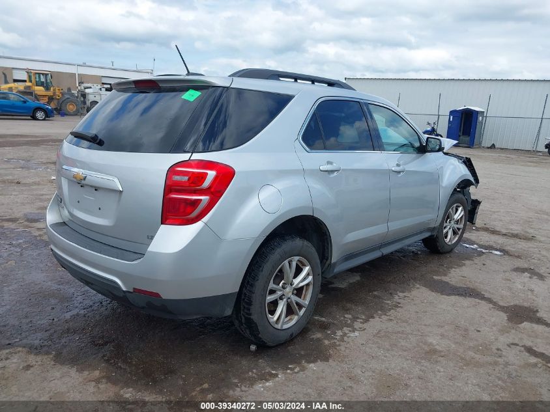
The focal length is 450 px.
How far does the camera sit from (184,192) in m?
2.49

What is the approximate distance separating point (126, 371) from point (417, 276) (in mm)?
3043

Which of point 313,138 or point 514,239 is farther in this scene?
point 514,239

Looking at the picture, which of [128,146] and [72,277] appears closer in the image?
[128,146]

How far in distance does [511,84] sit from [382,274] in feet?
83.4

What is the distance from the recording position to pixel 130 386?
261cm

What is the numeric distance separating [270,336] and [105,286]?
110 centimetres

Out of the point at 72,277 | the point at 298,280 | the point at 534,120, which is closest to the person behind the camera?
the point at 298,280

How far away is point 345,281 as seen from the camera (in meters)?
4.41

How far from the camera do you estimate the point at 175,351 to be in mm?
3016

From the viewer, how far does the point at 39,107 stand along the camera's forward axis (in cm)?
2695

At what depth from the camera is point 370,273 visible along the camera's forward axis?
15.4 feet

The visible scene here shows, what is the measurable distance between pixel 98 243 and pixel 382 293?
255 centimetres

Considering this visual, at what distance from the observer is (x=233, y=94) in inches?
113

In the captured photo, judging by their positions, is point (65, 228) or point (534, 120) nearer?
point (65, 228)

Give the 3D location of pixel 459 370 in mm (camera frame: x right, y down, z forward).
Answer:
(1207, 1080, 2917)

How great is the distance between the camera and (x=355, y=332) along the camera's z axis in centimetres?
335

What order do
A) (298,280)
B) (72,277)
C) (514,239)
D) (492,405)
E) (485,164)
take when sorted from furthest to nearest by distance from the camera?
(485,164)
(514,239)
(72,277)
(298,280)
(492,405)

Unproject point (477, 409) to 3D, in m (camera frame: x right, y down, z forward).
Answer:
(1.16, 1.16, 2.54)

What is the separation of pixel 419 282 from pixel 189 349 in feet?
8.18

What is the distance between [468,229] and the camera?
21.5 feet

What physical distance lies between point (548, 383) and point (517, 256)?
2910mm

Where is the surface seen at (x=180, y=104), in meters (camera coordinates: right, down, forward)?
(-0.59, -0.64, 2.79)
